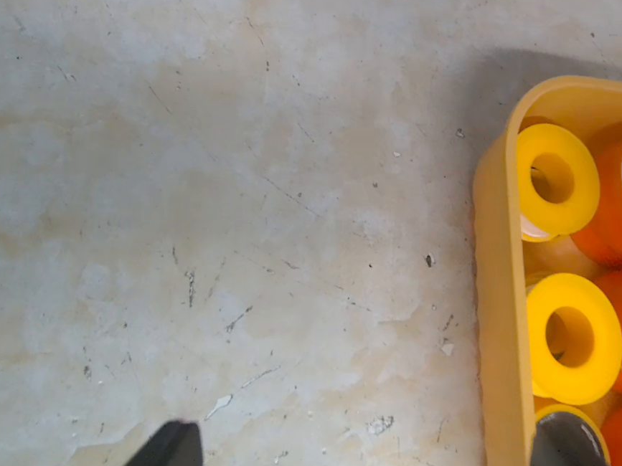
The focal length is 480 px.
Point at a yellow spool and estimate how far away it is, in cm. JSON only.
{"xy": [557, 170], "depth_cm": 27.1}
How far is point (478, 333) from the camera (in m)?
0.27
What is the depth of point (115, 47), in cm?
26.9
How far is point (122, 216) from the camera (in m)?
0.24
